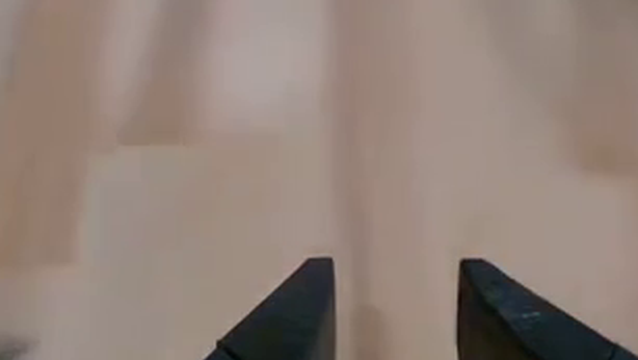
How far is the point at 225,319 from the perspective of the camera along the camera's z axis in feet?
0.75

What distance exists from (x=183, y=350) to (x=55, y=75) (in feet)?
0.42

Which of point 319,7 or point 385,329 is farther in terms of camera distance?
point 319,7

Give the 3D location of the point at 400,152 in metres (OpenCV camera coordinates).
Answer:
(0.031, -0.010, 0.251)

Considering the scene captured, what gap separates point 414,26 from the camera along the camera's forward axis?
0.910 ft

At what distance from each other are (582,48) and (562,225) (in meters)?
0.08

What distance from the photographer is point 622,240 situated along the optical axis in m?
0.23

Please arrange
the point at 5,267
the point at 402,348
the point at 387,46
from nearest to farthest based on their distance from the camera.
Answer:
the point at 402,348 < the point at 5,267 < the point at 387,46

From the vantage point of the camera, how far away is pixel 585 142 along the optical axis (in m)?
0.25

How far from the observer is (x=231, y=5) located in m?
0.29

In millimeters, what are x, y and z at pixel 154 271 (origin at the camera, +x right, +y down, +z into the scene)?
(-56, 32, 236)

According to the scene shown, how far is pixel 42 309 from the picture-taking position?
0.763ft

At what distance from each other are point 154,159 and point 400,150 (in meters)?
0.09

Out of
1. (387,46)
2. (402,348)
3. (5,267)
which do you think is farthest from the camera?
(387,46)

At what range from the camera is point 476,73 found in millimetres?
265

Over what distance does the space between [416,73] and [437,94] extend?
0.01m

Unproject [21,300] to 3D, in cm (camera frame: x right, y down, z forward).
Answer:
(-10.1, 4.1, 23.5)

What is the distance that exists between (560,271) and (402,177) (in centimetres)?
6.4

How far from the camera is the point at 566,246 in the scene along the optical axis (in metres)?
0.23

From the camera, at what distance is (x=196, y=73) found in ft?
0.90

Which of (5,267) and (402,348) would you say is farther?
(5,267)

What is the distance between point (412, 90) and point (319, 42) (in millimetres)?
44

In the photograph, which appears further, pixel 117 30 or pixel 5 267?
pixel 117 30
